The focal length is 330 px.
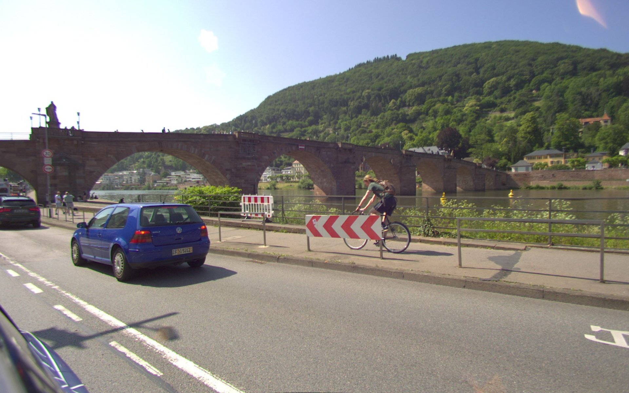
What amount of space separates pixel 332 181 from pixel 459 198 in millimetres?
69614

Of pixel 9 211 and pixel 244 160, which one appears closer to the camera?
pixel 9 211

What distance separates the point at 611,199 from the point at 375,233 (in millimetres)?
4821

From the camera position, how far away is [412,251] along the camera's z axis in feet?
23.2

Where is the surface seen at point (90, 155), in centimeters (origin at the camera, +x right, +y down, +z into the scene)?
(-3008, -528, 4482)

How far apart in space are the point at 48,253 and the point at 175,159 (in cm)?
5306

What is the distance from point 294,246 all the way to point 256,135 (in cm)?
5493

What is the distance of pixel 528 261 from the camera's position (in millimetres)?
6199

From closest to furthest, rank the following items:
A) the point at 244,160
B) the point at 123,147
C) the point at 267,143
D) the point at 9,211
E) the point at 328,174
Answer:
the point at 9,211, the point at 123,147, the point at 244,160, the point at 267,143, the point at 328,174

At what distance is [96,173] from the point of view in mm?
45309

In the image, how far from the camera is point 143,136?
4919cm

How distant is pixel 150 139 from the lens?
49989mm

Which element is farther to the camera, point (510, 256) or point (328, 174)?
point (328, 174)

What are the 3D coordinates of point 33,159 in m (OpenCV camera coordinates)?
(-34.93, -4.38, 41.38)

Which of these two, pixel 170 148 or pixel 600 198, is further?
pixel 170 148

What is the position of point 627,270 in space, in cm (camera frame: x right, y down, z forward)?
(528, 121, 543)

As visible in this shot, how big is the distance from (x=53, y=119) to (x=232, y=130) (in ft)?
96.6

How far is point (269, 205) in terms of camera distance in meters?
12.6

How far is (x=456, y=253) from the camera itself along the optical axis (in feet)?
23.7

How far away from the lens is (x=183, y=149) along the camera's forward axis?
53.5m

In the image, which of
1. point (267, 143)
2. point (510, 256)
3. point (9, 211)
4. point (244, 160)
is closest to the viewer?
point (510, 256)

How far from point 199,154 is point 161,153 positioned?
628 centimetres

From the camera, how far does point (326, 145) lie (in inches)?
2964
